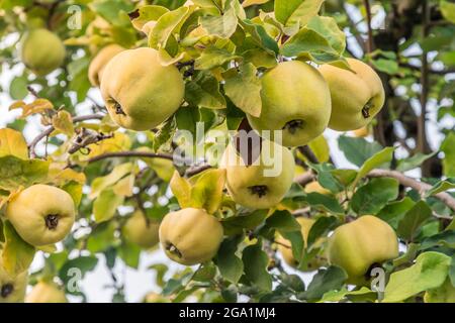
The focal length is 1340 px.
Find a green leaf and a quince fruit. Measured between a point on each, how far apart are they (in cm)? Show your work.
Green leaf: at (418, 277), depth ~ 132.1 cm
Quince fruit: at (293, 103), depth ~ 124.1 cm
Offset in the image plane ~ 21.1 cm
Depth offset = 132.1 - 124.1 = 8.0 cm
Distance = sqrt(offset in the image plane**2 + depth offset**2) = sqrt(21.1**2 + 8.0**2) = 22.6 cm
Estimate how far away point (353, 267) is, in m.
1.511
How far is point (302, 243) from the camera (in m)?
1.611
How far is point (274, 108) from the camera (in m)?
1.246
